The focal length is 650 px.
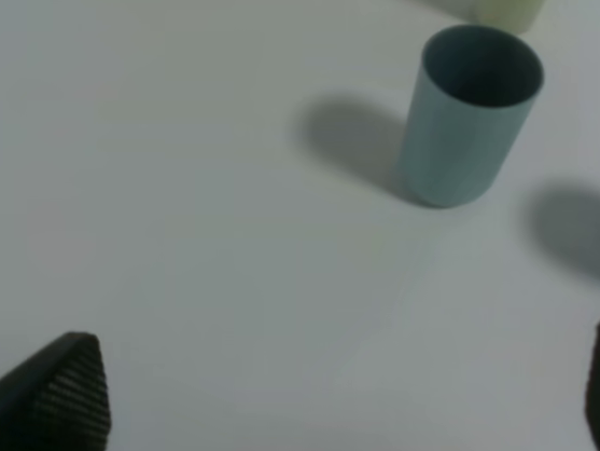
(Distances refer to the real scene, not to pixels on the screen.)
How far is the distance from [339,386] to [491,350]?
0.282ft

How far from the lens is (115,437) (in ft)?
1.031

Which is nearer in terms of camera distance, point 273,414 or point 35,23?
point 273,414

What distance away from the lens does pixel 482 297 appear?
0.376 metres

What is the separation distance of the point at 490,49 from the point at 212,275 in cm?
20.9

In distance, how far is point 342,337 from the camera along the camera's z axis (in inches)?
13.97

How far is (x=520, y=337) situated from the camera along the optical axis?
360mm

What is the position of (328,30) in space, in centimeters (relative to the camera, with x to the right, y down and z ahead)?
(2.3, -15.8, 53.1)

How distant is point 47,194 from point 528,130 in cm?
32.8

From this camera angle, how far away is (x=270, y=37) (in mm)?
522

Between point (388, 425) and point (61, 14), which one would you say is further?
point (61, 14)

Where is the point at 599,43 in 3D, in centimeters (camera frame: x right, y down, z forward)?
(24.3, -14.8, 53.6)

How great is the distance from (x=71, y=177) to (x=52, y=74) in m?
0.106

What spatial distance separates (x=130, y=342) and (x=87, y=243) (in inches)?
2.90

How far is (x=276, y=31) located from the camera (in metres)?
0.527

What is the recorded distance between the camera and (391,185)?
1.408ft

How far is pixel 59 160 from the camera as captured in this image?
0.428 metres

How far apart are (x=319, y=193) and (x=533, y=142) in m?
0.161

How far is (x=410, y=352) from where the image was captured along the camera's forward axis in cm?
35.1

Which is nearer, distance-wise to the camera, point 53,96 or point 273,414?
point 273,414

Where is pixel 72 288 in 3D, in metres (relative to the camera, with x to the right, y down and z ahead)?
(-0.126, 0.035, 0.366)
